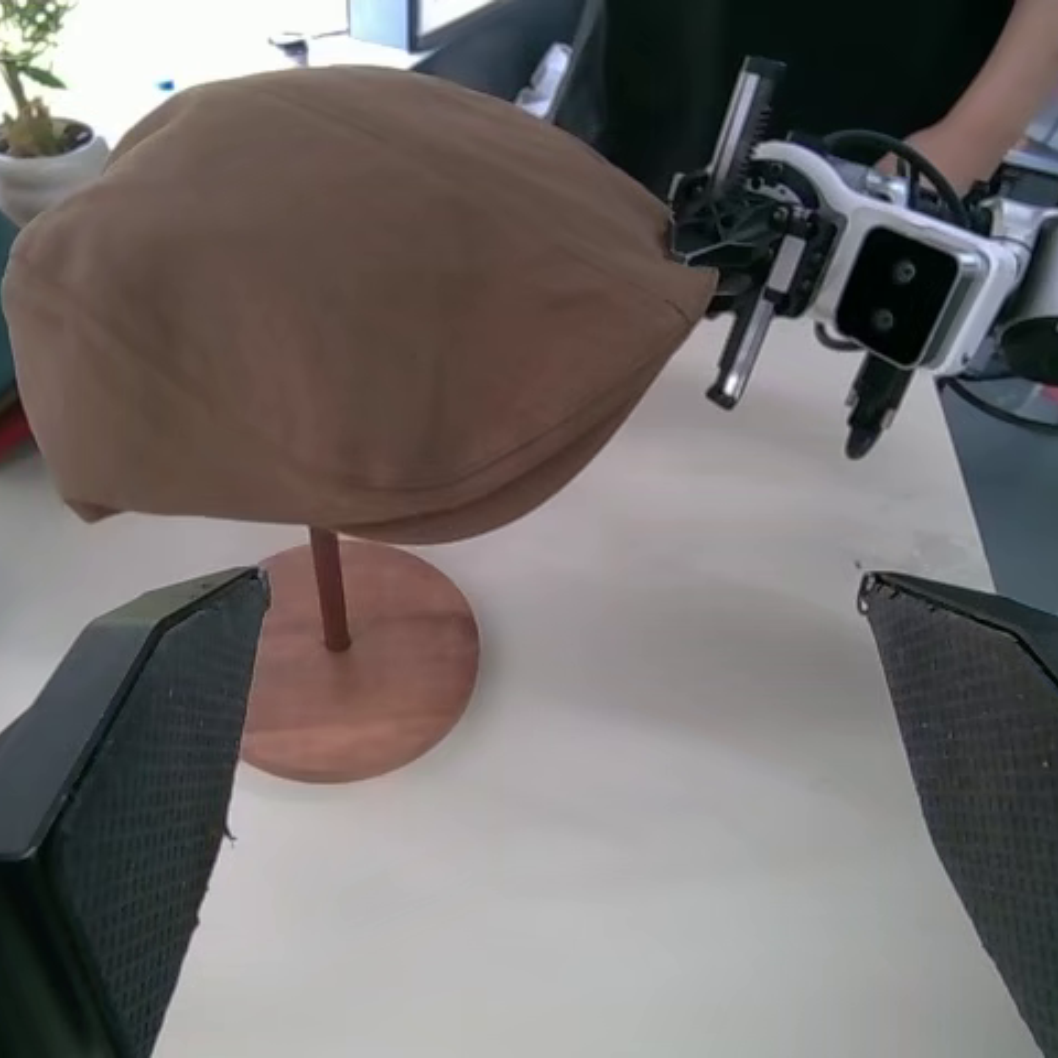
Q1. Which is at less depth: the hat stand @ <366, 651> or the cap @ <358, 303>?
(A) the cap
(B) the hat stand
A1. (A)

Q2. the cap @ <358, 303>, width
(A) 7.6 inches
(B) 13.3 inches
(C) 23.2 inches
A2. (A)

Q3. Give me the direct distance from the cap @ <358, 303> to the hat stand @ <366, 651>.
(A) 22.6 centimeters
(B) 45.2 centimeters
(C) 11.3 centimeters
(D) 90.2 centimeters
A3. (A)

